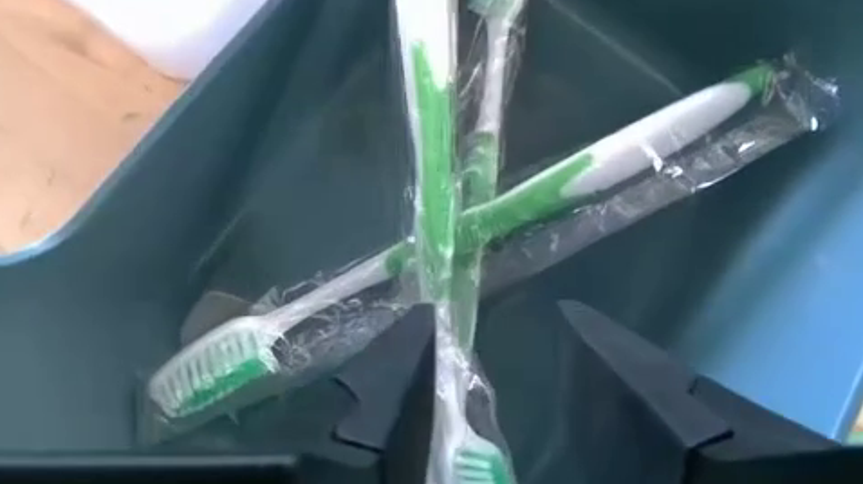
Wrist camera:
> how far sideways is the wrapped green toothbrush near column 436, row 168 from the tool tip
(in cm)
Left: 1.4 cm
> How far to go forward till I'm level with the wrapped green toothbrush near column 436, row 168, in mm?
About 35 mm
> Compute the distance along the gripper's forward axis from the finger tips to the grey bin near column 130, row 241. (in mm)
About 25 mm
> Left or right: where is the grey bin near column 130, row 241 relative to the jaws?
Left
